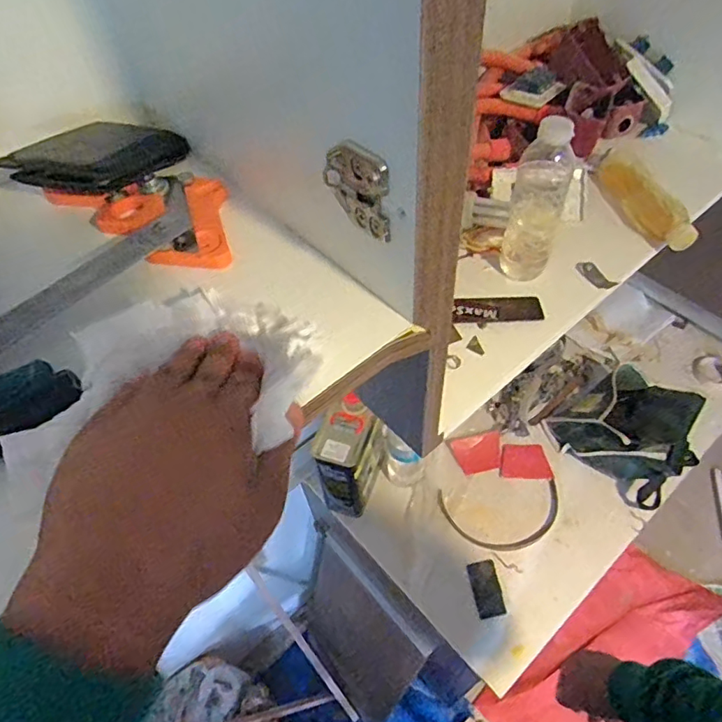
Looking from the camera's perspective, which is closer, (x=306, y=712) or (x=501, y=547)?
(x=501, y=547)

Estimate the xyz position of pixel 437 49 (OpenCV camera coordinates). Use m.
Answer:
(0.031, -0.127, 0.215)

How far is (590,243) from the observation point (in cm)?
65.2

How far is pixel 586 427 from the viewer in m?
1.056

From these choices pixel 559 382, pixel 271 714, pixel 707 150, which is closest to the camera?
pixel 707 150

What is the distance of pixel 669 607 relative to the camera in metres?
1.665

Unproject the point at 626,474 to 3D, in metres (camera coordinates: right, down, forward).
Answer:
(0.543, 0.232, 1.053)

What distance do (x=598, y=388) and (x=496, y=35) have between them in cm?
76.6

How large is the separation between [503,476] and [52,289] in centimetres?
94.9

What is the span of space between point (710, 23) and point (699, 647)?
5.712 ft

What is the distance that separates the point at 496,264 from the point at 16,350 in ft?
1.659

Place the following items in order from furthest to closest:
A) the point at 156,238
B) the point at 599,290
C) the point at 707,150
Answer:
the point at 707,150, the point at 599,290, the point at 156,238

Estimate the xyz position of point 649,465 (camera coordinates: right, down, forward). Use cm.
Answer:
(56.6, 20.5, 100.8)

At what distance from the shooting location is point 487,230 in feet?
2.234

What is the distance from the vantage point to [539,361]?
1.262 m

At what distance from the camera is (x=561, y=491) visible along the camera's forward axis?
3.561 ft

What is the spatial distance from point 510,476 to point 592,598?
0.901 meters

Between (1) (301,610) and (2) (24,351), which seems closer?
(2) (24,351)

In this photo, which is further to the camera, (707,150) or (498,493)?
(498,493)

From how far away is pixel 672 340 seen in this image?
4.107 feet

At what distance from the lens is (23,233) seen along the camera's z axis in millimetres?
465

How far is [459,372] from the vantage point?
558 millimetres

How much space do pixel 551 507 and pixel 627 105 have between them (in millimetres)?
741
